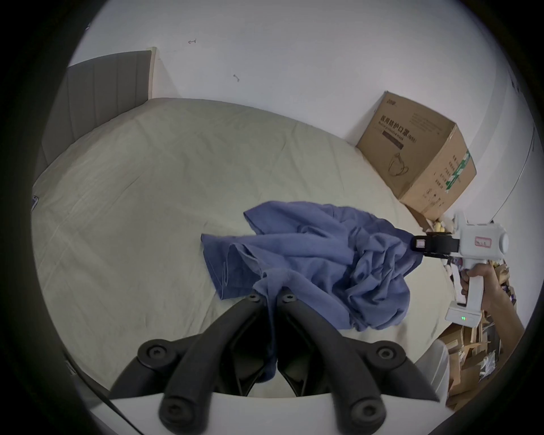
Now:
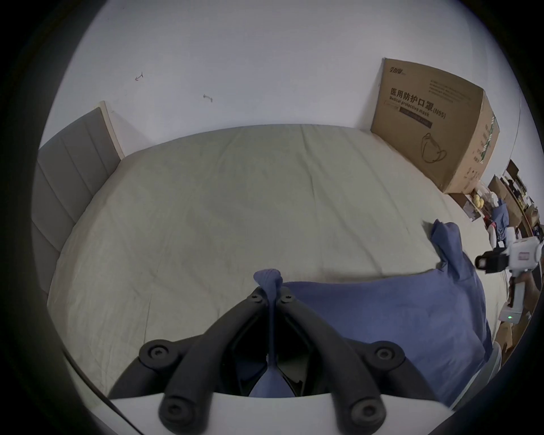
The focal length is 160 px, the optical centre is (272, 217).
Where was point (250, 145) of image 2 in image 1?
[253, 118]
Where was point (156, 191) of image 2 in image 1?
[179, 120]
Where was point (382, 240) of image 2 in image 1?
[319, 184]
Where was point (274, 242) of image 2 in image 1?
[246, 157]
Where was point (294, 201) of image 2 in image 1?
[268, 148]
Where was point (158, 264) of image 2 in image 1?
[169, 148]
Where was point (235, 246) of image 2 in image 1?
[223, 152]
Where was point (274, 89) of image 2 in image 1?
[287, 88]
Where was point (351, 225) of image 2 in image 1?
[300, 169]
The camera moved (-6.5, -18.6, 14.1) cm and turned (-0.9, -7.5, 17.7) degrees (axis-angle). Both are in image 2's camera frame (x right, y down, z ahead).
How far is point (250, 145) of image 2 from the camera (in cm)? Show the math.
In image 1: (253, 118)
Lens distortion: too large to triangulate
Depth ~ 51.7 cm
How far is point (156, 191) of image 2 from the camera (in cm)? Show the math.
In image 1: (179, 120)
Lens distortion: too large to triangulate
Depth ~ 36.5 cm
